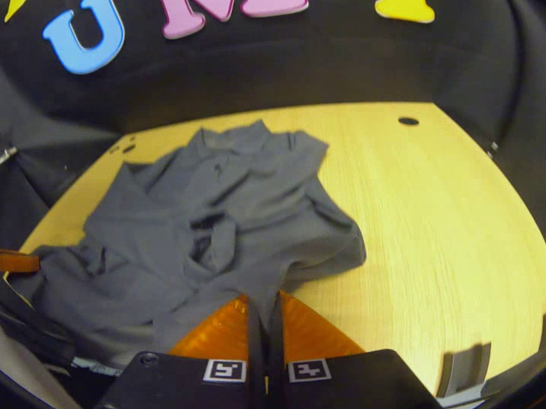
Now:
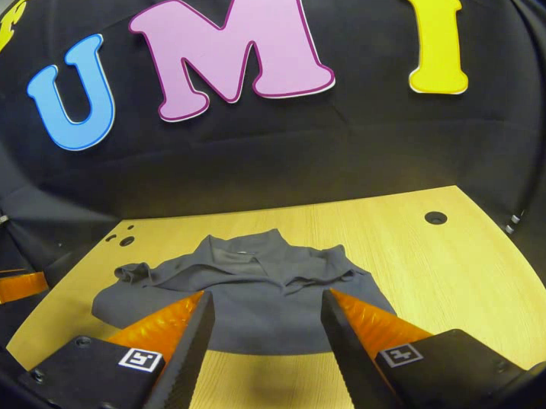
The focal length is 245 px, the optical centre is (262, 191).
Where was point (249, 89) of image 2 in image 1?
[238, 10]
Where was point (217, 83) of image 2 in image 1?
[212, 7]
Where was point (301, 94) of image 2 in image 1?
[281, 13]
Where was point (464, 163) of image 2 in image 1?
[440, 85]
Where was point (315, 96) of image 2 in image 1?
[292, 15]
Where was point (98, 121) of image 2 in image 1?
[109, 44]
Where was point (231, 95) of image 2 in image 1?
[223, 15]
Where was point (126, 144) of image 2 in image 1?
[132, 60]
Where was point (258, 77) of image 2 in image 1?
[245, 1]
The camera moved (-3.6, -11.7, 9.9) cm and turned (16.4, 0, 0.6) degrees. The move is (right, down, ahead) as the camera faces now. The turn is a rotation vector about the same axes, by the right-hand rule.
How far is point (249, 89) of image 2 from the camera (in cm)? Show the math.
Match in image 1: (238, 10)
Lens distortion: too large to triangulate
Depth by eye ≈ 44.1 cm
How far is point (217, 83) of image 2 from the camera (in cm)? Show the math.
Match in image 1: (212, 7)
Lens distortion: too large to triangulate
Depth by eye ≈ 43.4 cm
